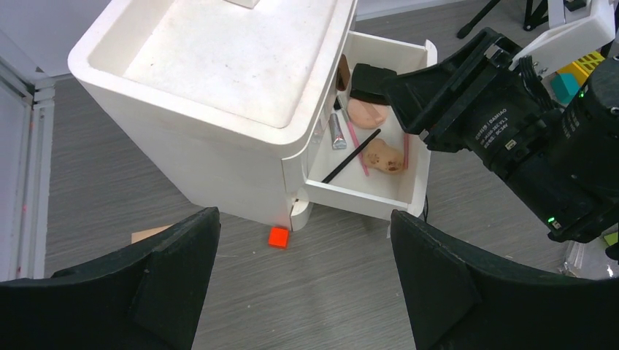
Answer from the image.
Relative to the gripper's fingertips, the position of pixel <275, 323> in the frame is lower.
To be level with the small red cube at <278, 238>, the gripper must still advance 13.6 cm.
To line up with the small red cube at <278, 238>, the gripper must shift left.
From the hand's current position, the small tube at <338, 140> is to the right.
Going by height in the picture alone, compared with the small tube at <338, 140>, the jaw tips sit lower.
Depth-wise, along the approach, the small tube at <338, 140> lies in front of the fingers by 23.4 cm.
